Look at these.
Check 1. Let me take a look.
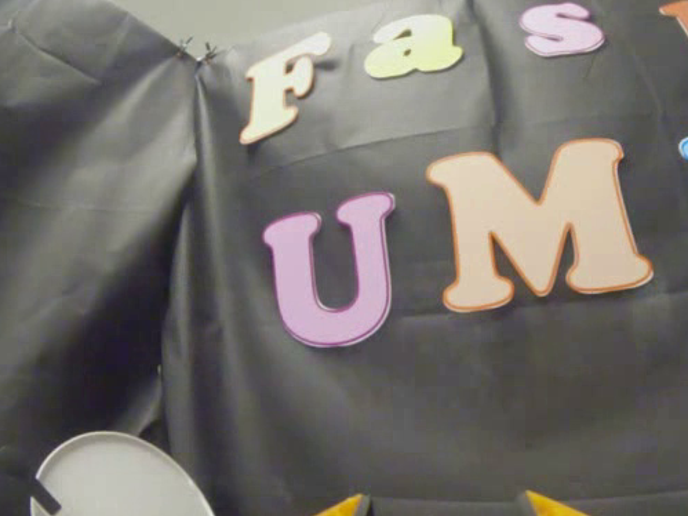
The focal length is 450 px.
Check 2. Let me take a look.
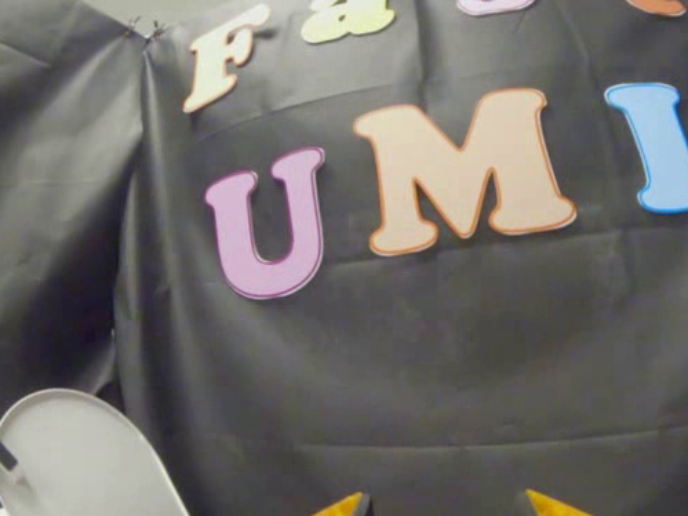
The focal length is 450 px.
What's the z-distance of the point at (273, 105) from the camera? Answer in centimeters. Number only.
86.7
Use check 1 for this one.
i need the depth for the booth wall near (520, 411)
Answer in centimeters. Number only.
58.0
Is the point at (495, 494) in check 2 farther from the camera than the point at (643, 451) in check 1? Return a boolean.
True
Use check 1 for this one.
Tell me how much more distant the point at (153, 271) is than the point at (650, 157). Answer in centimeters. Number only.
36.3
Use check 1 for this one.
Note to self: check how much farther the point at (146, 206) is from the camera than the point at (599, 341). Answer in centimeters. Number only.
41.0
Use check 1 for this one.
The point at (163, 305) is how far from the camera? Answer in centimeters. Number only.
97.4
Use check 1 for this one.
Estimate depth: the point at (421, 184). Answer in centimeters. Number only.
75.5
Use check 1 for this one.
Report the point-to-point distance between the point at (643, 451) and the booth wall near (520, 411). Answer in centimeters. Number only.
21.0
